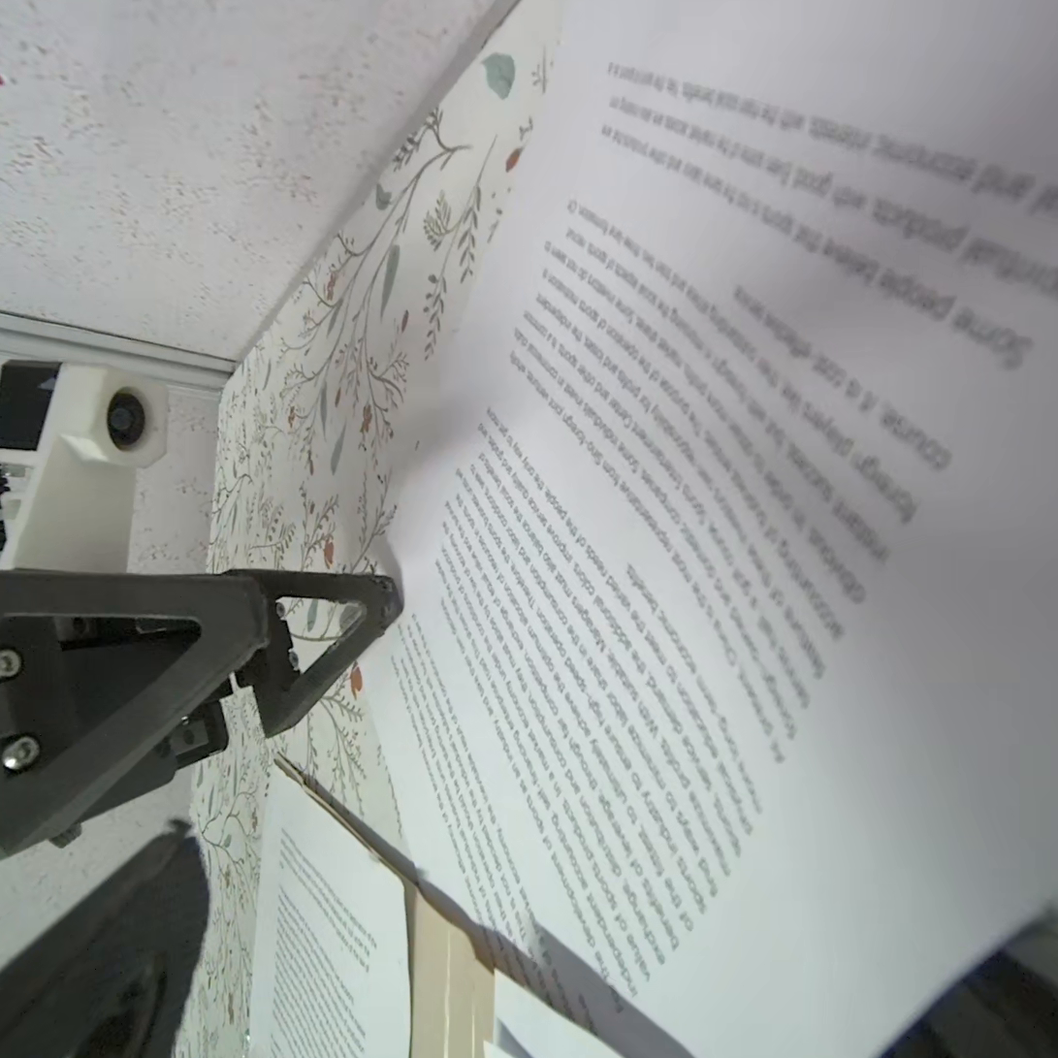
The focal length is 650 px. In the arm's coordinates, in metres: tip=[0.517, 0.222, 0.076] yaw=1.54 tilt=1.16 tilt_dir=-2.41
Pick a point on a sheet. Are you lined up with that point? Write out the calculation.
Sheet: at (927, 489)
Going straight down, the gripper lands at: (748, 831)
Gap right in the image: about 0.040 m
Gap up in the image: about 0.052 m
Image right, in the arm's axes = (cos(yaw), sin(yaw)) = (cos(1.54), sin(1.54)) = (0.031, 1.000)
Image up, in the arm's axes = (-sin(yaw), cos(yaw)) = (-1.000, 0.031)
Move = gap right * image right + gap up * image up = 0.040 * (0.031, 1.000) + 0.052 * (-1.000, 0.031) = (-0.051, 0.042) m
Target = tip + move = (0.517, 0.222) + (-0.051, 0.042) = (0.466, 0.264) m
Distance to move = sqrt((-0.051)^2 + 0.042^2) = 0.066 m
Lined up (within 0.02 m)? 0.066 >= 0.02, so no
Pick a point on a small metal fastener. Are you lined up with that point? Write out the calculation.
Small metal fastener: at (22, 752)
Going straight down, the gripper lands at: (748, 831)
Gap right in the image: about -0.118 m
Gap up in the image: about 0.011 m
Image right, in the arm's axes = (cos(yaw), sin(yaw)) = (cos(1.54), sin(1.54)) = (0.031, 1.000)
Image up, in the arm's axes = (-sin(yaw), cos(yaw)) = (-1.000, 0.031)
Move = gap right * image right + gap up * image up = -0.118 * (0.031, 1.000) + 0.011 * (-1.000, 0.031) = (-0.015, -0.118) m
Target = tip + move = (0.517, 0.222) + (-0.015, -0.118) = (0.502, 0.104) m
Distance to move = sqrt((-0.015)^2 + (-0.118)^2) = 0.119 m
Lined up (within 0.02 m)? 0.119 >= 0.02, so no
